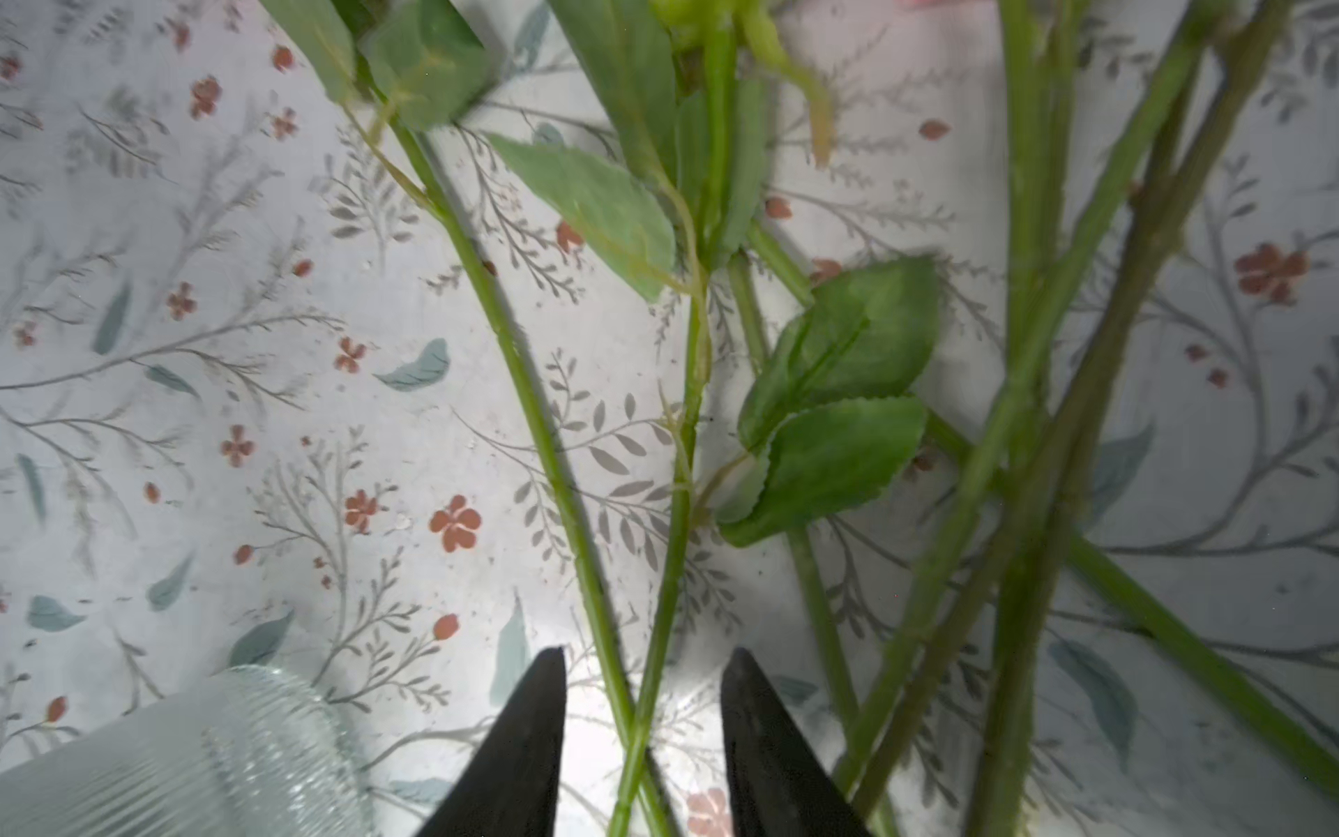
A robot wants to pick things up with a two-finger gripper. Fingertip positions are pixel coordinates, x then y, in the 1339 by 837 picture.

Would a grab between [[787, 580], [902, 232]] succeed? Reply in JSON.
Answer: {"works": true}

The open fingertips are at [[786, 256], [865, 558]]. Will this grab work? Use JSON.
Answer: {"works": true}

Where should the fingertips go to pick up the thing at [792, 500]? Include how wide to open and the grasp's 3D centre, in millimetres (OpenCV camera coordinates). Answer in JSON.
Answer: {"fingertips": [[750, 575], [919, 244]], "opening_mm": 90, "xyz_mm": [48, 1, 120]}

